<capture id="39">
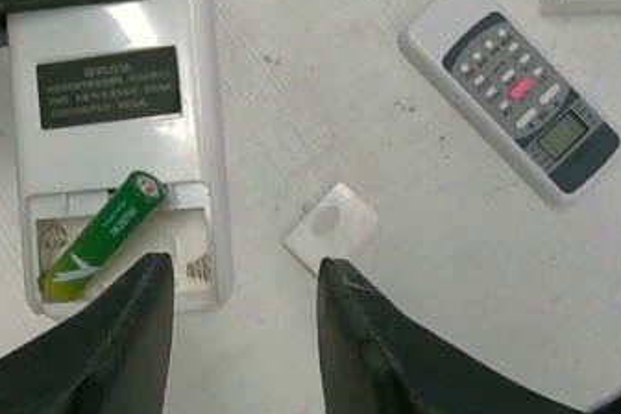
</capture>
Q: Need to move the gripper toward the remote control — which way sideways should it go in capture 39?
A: right
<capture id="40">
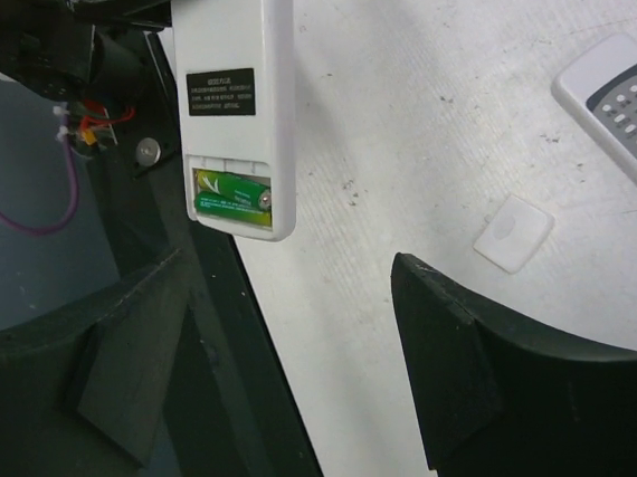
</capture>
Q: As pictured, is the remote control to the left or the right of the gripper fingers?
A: right
